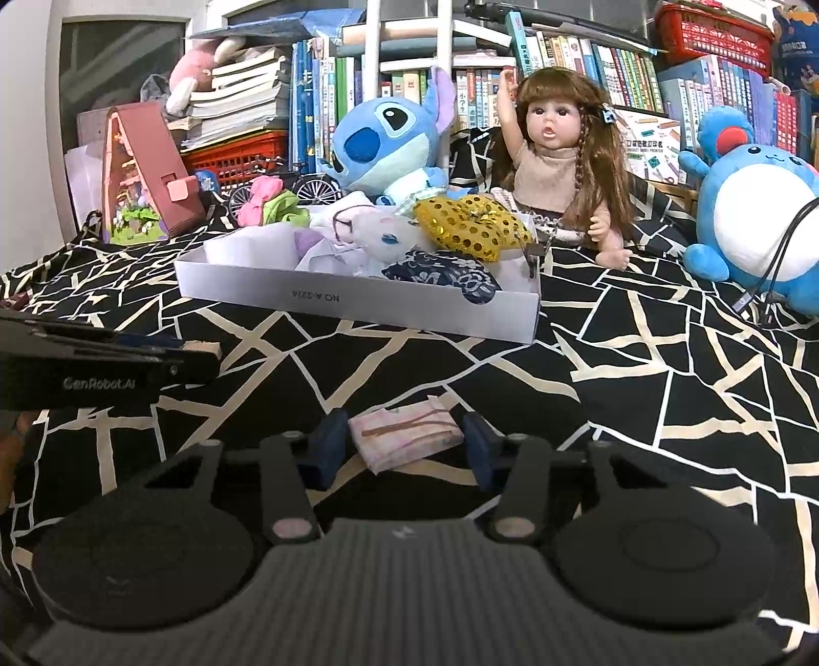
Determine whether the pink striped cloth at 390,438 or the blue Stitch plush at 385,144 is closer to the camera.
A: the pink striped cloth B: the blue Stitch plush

A

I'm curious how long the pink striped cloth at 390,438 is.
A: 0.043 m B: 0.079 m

A

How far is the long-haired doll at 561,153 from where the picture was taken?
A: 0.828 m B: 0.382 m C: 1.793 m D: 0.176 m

B

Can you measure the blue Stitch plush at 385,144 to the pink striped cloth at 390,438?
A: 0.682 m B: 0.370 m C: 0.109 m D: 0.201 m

B

